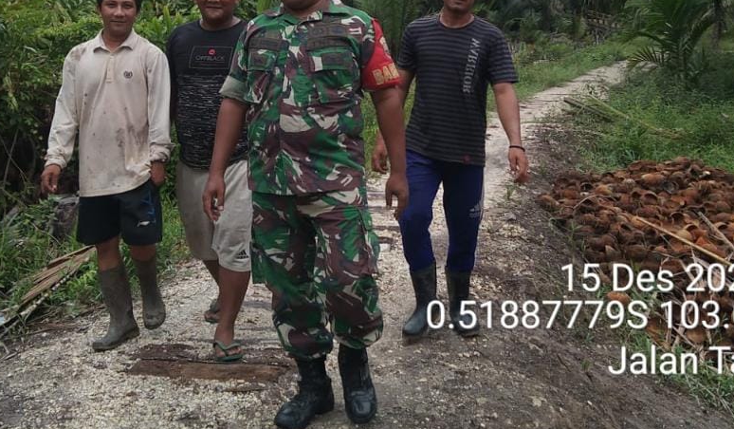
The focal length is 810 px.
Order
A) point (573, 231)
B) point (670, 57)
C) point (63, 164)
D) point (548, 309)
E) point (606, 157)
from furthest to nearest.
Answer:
point (670, 57) > point (606, 157) > point (573, 231) > point (548, 309) > point (63, 164)

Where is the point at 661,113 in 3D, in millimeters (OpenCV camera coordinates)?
(4260, -1470, 12004)

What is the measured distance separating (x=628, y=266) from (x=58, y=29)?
4478 millimetres

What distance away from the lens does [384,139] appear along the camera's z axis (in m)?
2.89

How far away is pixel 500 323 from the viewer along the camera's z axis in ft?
14.2

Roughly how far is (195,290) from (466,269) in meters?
1.58

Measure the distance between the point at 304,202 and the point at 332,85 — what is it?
401 mm

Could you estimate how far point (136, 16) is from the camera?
3.48m

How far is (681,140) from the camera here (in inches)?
402

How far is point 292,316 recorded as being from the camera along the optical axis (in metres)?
2.83

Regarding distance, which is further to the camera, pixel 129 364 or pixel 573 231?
pixel 573 231

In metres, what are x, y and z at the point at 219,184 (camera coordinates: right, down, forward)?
(-0.54, -0.11, 2.95)

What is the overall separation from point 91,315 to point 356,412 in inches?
75.3

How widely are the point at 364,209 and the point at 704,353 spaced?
2890 mm

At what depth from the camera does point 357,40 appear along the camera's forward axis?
2722 mm

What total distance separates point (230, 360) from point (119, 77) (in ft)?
4.28

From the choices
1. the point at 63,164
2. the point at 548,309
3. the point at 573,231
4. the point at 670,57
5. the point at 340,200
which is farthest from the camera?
the point at 670,57

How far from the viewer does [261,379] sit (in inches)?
134

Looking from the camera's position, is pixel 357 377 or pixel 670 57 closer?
pixel 357 377

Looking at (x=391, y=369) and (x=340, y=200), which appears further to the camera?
(x=391, y=369)

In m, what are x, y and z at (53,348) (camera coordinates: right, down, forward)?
(-1.49, 0.64, 3.79)

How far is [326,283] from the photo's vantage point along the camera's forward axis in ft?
8.84

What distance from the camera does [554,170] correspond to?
8.14 meters
